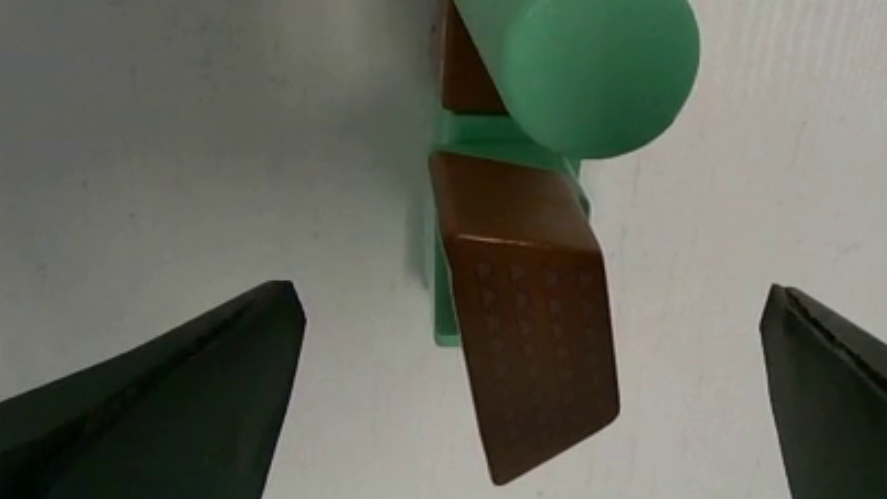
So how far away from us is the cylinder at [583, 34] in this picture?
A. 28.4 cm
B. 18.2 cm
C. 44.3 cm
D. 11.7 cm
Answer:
D.
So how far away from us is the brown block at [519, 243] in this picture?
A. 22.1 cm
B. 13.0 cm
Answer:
B.
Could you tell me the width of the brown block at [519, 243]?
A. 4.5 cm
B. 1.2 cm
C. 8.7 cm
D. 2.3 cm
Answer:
D.
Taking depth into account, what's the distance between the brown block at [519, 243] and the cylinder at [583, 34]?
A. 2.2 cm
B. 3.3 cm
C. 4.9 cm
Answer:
B.
